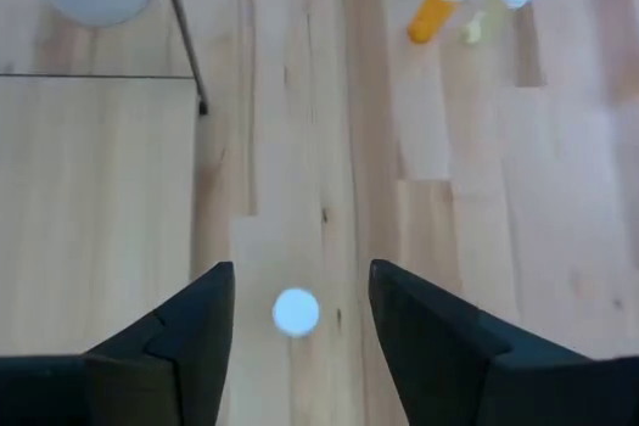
> If I exchange the positions of the round white cap located at (295, 309) and the orange bottle located at (427, 23), which way does the orange bottle located at (427, 23) travel in this photo, left or right?
(a) left
(b) right
a
> If the arm was aimed at the round white cap located at (295, 309) but stopped at the orange bottle located at (427, 23), on which side of its target did it miss, right or left?
(a) left
(b) right
b
